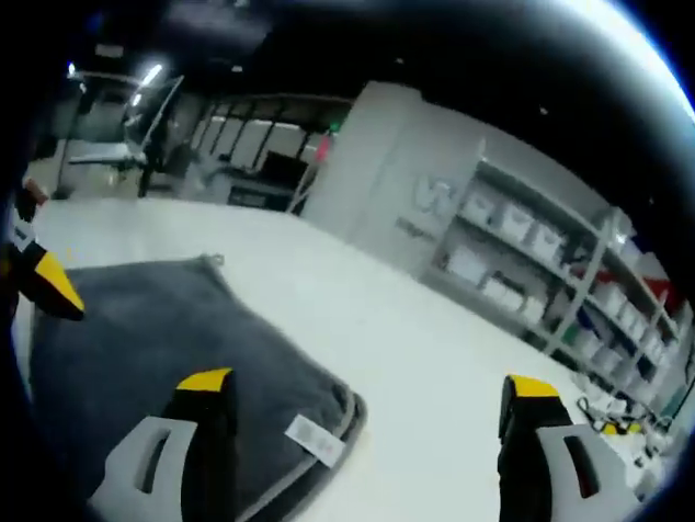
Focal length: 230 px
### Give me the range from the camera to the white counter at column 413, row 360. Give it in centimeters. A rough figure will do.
around 36 centimeters

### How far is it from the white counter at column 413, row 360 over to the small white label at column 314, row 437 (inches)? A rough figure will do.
around 10 inches

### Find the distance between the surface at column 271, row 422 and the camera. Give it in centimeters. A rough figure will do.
around 15 centimeters

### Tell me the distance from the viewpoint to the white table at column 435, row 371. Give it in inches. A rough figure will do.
around 14 inches

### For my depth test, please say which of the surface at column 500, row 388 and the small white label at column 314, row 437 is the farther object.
the surface at column 500, row 388

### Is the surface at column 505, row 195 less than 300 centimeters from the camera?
yes

